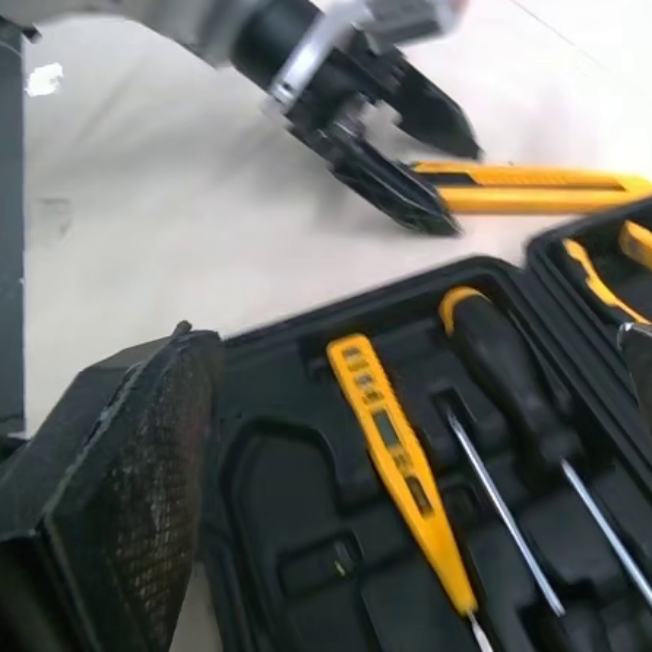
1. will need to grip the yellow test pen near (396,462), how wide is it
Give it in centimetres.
1.6 cm.
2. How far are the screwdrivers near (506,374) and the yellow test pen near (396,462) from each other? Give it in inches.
2.1 in.
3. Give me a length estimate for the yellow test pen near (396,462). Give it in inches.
4.4 in.
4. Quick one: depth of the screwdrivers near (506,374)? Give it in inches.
8.5 in.
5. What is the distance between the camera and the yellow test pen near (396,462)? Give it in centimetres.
20.3 cm.
